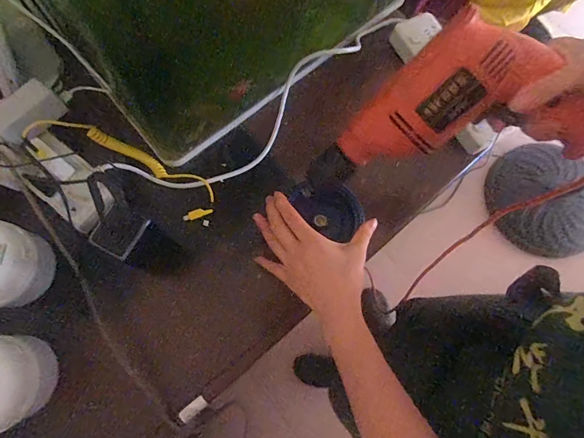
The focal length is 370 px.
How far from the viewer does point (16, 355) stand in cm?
37.9

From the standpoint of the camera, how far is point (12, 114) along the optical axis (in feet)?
1.475

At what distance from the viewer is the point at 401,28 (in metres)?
0.590

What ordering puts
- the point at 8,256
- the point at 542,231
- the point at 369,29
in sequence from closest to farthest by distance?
the point at 8,256 → the point at 369,29 → the point at 542,231

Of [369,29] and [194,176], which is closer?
[194,176]

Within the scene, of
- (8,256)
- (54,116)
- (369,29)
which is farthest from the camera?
(369,29)

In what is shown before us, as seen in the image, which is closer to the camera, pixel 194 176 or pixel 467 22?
pixel 467 22

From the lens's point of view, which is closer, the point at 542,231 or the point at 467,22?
the point at 467,22

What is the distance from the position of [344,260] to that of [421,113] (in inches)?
6.42

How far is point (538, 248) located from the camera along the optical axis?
1.349 m

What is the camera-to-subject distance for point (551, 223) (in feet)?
4.327

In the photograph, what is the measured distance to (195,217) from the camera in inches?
19.98

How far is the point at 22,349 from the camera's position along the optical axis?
15.29 inches

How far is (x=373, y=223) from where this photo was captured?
1.450 feet

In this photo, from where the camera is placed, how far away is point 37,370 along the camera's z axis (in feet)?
1.281

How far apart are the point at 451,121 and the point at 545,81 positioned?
2.86 inches

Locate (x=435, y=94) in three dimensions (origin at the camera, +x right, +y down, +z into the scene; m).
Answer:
(0.122, -0.107, 0.329)

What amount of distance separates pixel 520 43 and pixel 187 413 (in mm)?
514

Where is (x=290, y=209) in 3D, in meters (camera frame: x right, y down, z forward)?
(-0.003, -0.011, 0.431)

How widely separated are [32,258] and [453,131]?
47.1cm

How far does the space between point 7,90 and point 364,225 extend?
1.680 feet

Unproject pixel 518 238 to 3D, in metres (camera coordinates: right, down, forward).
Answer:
(0.781, 0.068, 1.353)

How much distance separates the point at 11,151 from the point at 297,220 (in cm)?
37.2
